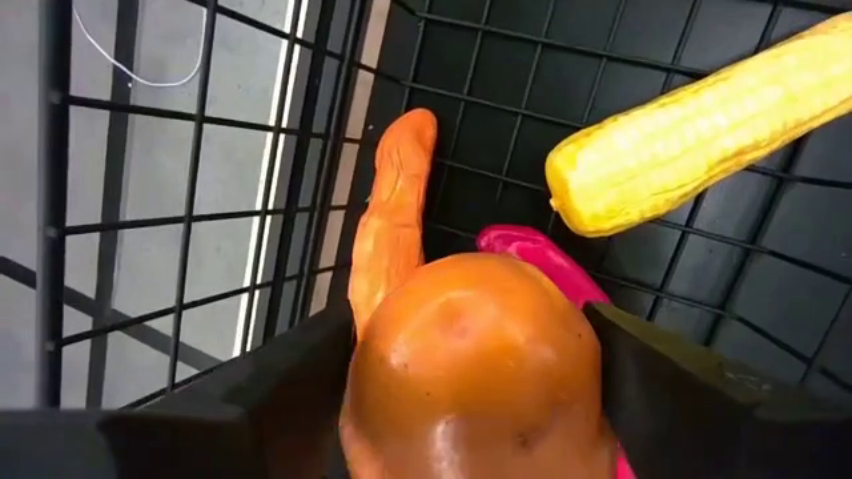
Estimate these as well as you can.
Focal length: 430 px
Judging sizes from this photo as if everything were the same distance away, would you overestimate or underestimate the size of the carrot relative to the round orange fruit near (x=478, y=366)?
Underestimate
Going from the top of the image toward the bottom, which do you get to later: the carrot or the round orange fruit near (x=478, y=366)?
The round orange fruit
